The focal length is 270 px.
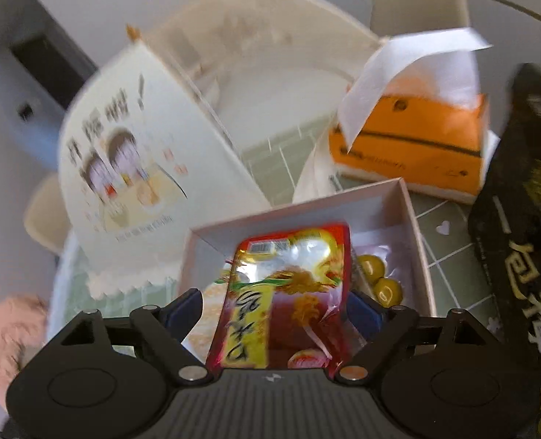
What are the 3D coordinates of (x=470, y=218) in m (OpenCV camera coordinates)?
(0.172, -0.002, 0.188)

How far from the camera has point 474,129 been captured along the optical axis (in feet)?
0.51

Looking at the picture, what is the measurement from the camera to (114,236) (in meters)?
0.34

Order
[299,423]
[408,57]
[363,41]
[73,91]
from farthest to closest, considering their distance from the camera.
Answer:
[73,91], [363,41], [408,57], [299,423]

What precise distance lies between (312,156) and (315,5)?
0.28 metres

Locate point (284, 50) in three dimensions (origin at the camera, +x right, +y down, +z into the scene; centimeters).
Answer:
(2.4, -29.1, 40.0)

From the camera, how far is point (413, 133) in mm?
192

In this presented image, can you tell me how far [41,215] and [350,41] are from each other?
1196 mm

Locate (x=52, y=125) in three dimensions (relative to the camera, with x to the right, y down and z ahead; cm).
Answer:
(-241.5, -106.2, 213.9)

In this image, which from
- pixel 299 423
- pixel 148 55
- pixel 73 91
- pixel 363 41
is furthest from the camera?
pixel 73 91

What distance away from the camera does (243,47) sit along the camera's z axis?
392mm

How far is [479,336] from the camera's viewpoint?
60mm

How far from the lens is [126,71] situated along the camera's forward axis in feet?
0.83

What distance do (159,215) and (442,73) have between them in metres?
0.32

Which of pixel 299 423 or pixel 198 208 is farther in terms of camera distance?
pixel 198 208

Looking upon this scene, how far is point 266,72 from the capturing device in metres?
0.43

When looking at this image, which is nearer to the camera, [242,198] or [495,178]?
[495,178]

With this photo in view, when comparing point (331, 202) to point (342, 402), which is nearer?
point (342, 402)

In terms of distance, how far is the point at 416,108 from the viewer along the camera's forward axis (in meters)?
0.18

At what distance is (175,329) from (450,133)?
222 millimetres

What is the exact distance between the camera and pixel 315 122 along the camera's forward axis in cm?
37.1

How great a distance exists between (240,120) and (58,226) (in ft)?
3.03

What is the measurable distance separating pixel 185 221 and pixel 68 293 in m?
0.41
